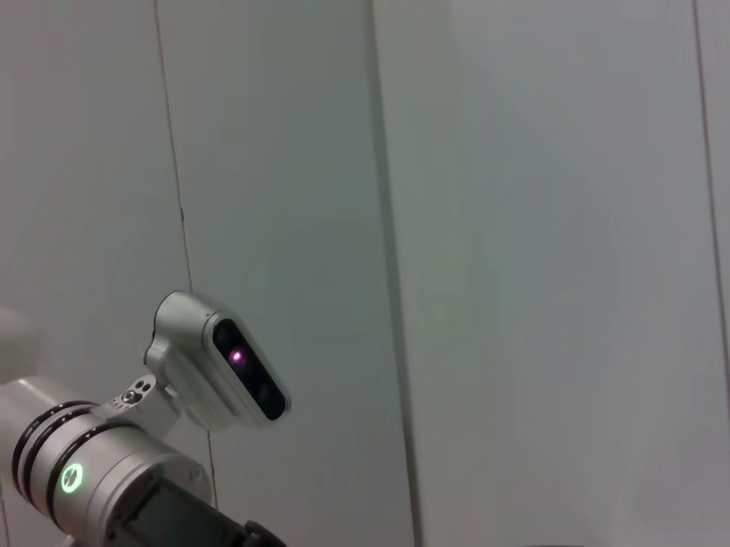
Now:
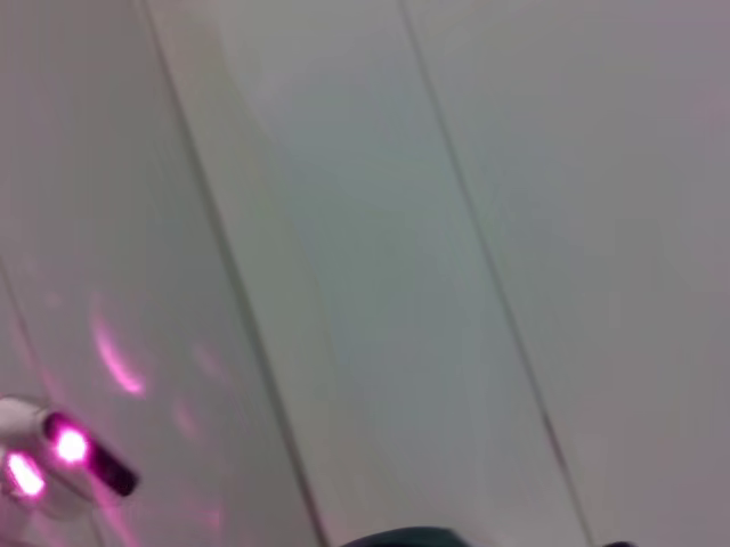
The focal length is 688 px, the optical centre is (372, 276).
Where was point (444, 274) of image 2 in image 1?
[647, 256]
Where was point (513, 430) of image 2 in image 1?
[685, 447]
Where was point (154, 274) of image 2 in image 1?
[309, 190]
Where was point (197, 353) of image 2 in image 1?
[334, 277]
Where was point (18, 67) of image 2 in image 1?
out of view
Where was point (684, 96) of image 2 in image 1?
out of view
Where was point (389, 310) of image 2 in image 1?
[561, 281]
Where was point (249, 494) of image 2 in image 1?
[354, 425]
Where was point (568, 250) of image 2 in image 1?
out of view
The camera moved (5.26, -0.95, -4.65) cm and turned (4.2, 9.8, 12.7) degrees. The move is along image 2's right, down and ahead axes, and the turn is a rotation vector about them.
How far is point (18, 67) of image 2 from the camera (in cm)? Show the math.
Match in image 1: out of view, so can't triangulate
Depth ≈ 126.5 cm
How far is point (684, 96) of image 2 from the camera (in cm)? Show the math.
Match in image 1: out of view, so can't triangulate
Depth ≈ 38.4 cm
